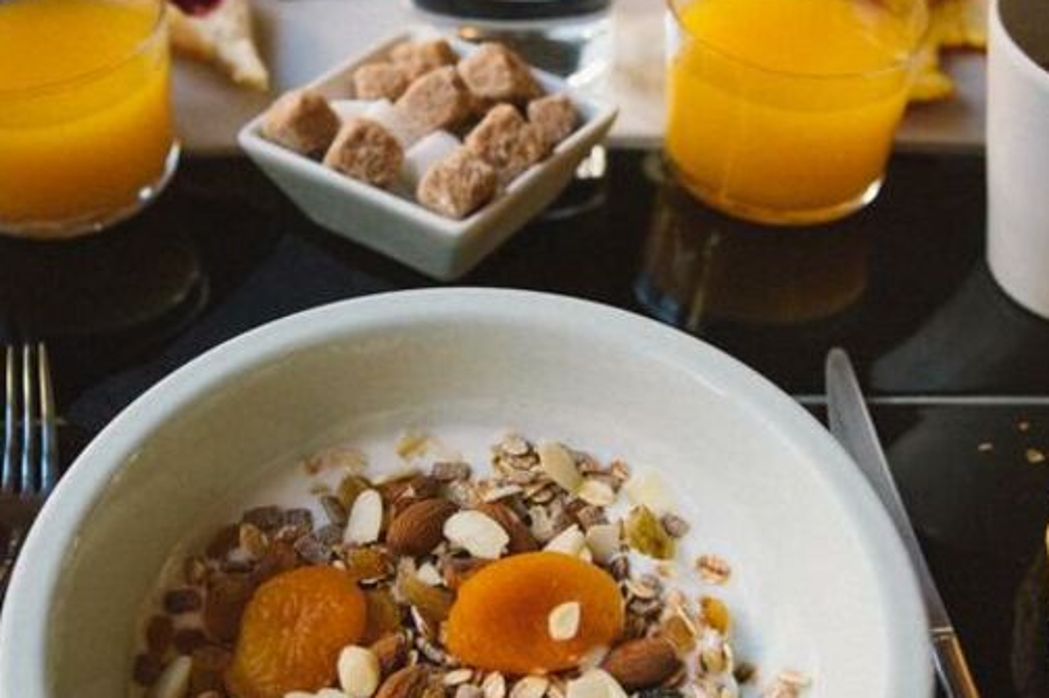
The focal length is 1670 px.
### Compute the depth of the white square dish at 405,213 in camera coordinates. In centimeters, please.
~46.5 centimeters

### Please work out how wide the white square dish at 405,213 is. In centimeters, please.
~8.4 centimeters

